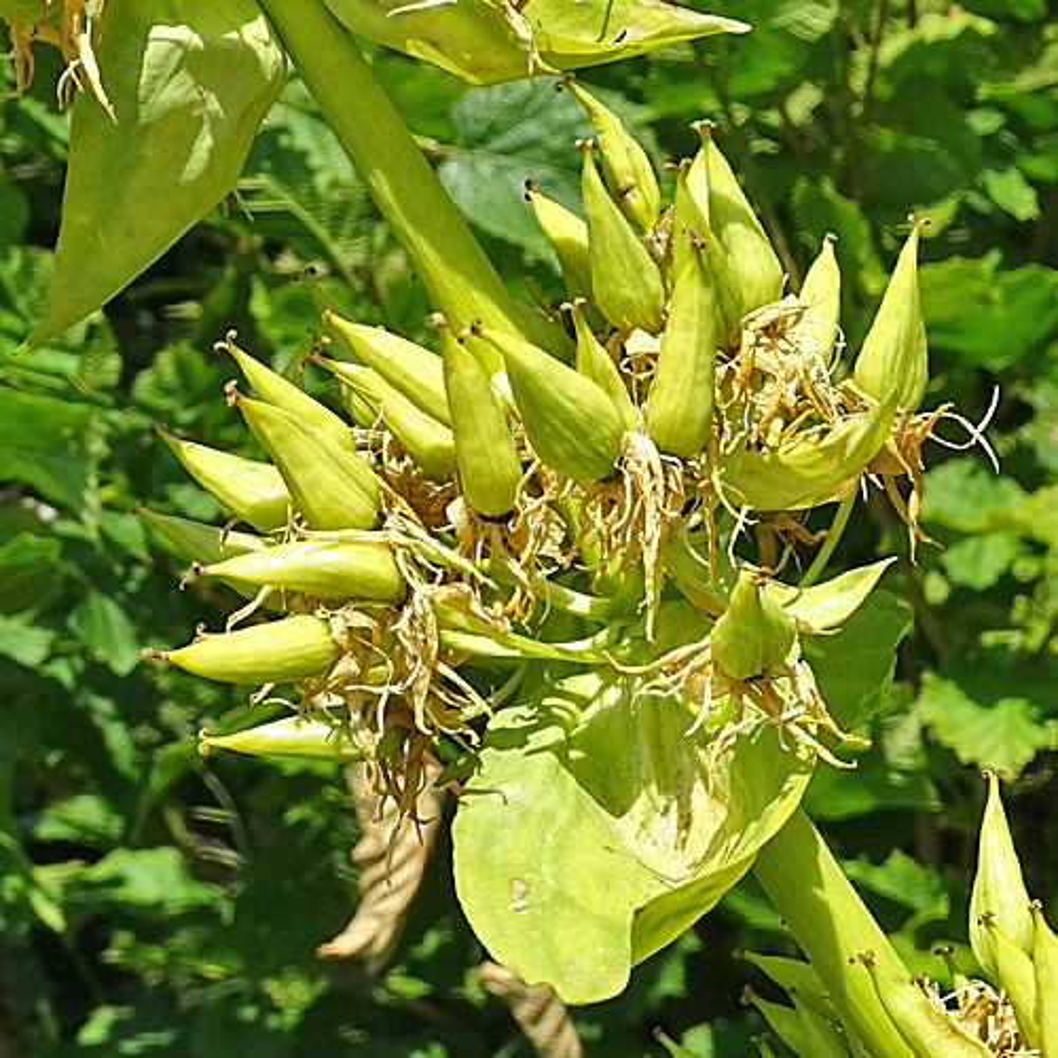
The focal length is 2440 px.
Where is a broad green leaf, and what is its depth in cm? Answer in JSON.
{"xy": [608, 828], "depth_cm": 41.5}
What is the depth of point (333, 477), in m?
0.405
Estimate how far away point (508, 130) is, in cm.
60.5
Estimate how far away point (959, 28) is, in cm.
58.9
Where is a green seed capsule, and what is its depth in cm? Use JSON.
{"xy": [686, 360], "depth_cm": 38.9}
